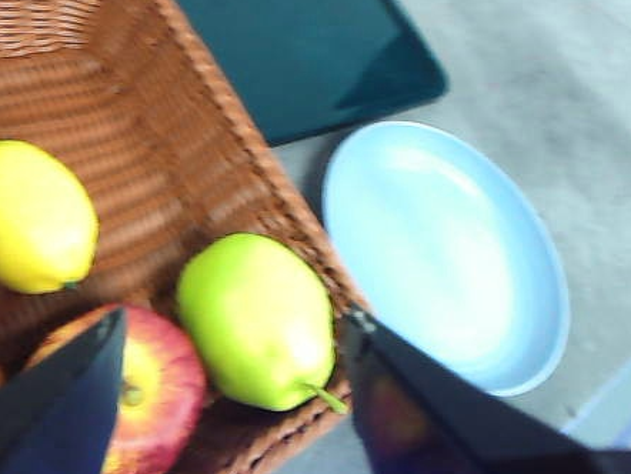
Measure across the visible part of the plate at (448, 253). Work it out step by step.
Actual span: about 20.6 cm
Edge pixels: (368, 127), (534, 385)
Span in pixels = sqrt((534 - 368)^2 + (385 - 127)^2) = 307 px
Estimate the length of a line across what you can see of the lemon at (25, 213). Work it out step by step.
Actual span: about 7.2 cm
Edge pixels: (1, 141), (51, 290)
Span in pixels = sqrt((51 - 1)^2 + (290 - 141)^2) = 157 px
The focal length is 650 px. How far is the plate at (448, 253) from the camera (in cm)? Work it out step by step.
Distance = focal length * actual span / span in pixels = 650 * 20.6 / 307 = 43.6 cm
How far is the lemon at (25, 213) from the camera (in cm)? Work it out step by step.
Distance = focal length * actual span / span in pixels = 650 * 7.2 / 157 = 29.8 cm
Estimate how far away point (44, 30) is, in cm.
38.6
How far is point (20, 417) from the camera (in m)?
0.07
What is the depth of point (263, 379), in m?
0.28
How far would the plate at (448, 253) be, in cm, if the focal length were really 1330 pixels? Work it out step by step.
Distance = focal length * actual span / span in pixels = 1330 * 20.6 / 307 = 89.2 cm
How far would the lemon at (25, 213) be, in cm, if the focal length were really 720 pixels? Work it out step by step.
Distance = focal length * actual span / span in pixels = 720 * 7.2 / 157 = 33.0 cm
